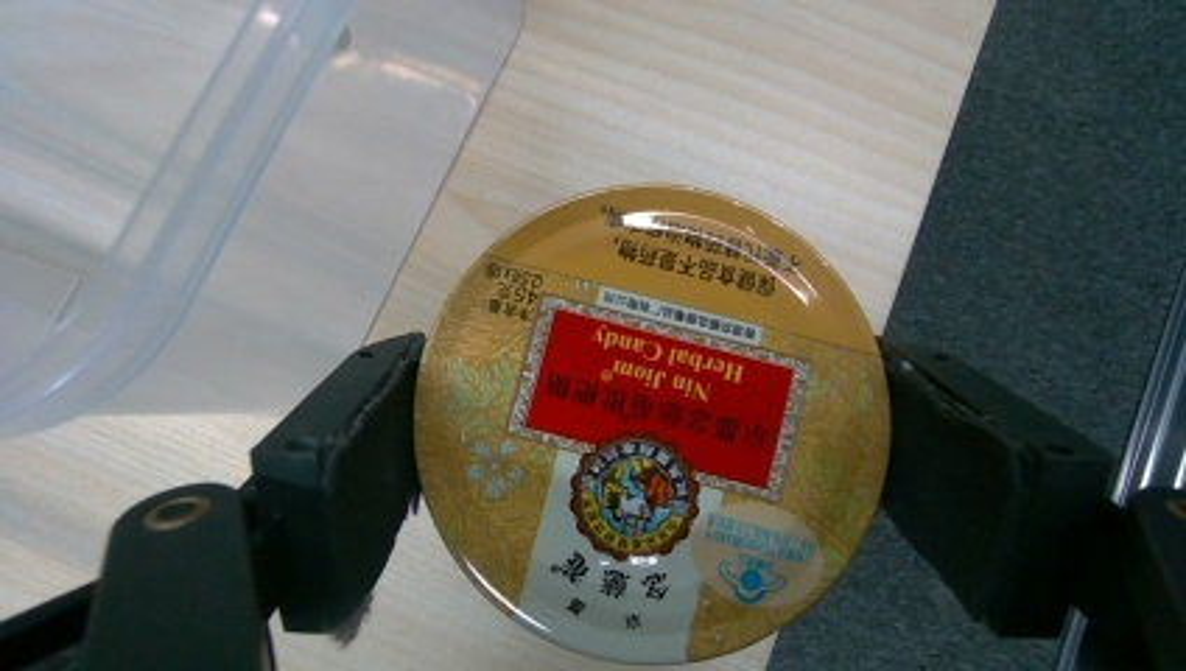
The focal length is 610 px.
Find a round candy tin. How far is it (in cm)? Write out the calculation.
Location: (653, 403)
Opposite edges: (418, 424), (888, 424)
Span in the image = 888 - 418 = 470 px
Real span ~ 6.0 cm
Distance = focal length * real span / span in the image = 610 * 6.0 / 470 = 7.8 cm
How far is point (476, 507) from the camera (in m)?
0.08
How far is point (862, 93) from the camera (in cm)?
20.8
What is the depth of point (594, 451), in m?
0.08
